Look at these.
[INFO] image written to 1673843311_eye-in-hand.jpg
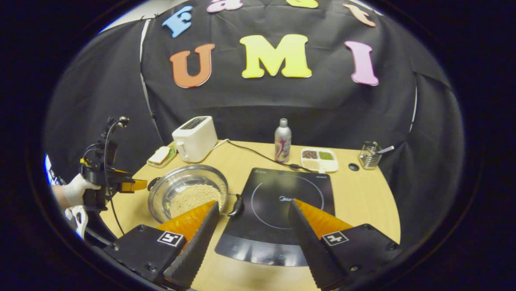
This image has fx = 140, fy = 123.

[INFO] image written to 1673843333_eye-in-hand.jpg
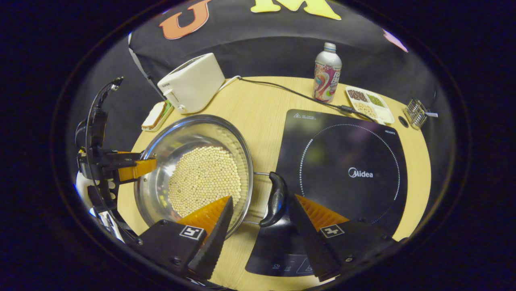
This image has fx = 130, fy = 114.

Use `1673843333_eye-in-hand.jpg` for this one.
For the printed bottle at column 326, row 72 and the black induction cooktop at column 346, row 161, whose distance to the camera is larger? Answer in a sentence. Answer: Depth comparison of the printed bottle at column 326, row 72 and the black induction cooktop at column 346, row 161: the farther is the printed bottle.
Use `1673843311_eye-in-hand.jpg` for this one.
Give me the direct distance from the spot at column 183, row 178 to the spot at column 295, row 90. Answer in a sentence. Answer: From the spot at column 183, row 178 to the spot at column 295, row 90 it is 65.1 cm.
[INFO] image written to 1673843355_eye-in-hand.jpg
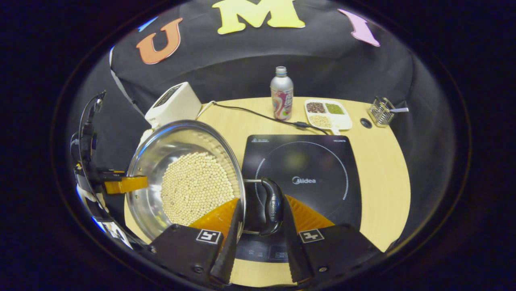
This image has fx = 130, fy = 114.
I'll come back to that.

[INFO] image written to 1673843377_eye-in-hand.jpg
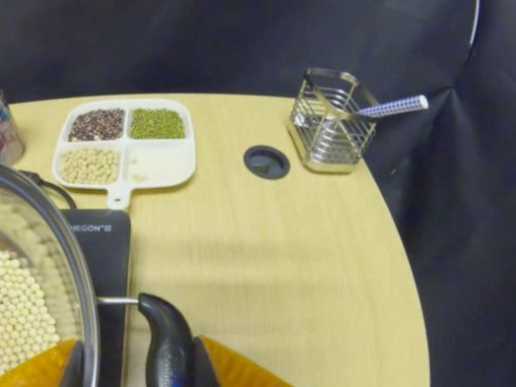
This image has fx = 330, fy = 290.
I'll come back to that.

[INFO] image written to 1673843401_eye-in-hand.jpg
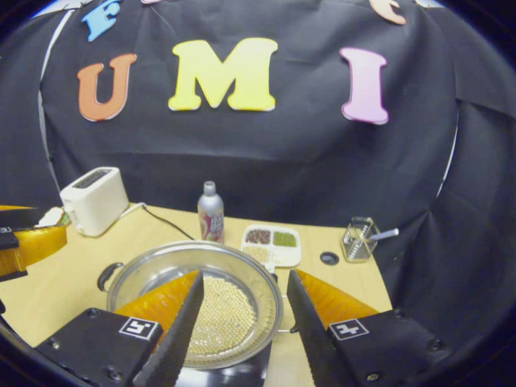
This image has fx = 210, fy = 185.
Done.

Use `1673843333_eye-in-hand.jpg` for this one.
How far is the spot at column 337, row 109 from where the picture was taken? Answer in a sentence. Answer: From the lens, the spot at column 337, row 109 is about 29.3 cm away.
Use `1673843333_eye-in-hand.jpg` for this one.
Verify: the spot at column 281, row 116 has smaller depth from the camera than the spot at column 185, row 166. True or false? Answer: false
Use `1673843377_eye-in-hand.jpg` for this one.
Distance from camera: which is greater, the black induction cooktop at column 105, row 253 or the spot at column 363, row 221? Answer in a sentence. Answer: Checking the black induction cooktop at column 105, row 253 against the spot at column 363, row 221, the farther from the camera turns out to be the spot at column 363, row 221.
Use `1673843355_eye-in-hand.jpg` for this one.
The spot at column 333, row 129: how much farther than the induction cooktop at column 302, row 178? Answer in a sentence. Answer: Measured from the camera, the spot at column 333, row 129 sits behind the induction cooktop at column 302, row 178 by 9.4 cm.
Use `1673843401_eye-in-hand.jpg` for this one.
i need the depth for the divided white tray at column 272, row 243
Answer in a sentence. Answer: The divided white tray at column 272, row 243 is at a depth of 55.1 cm.
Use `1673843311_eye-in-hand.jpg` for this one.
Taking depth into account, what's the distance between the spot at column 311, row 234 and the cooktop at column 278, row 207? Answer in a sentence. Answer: The direct distance between the spot at column 311, row 234 and the cooktop at column 278, row 207 works out to 28.7 cm.
